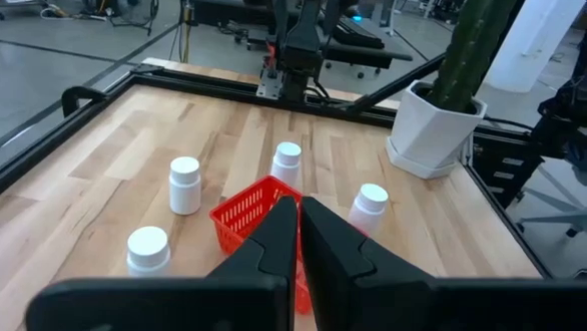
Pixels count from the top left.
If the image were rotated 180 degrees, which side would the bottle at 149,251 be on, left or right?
Right.
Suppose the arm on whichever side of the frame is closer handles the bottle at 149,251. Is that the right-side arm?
No.
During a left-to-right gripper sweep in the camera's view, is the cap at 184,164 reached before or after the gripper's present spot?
Before.
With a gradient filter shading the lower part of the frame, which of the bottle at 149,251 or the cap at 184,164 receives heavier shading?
The bottle.
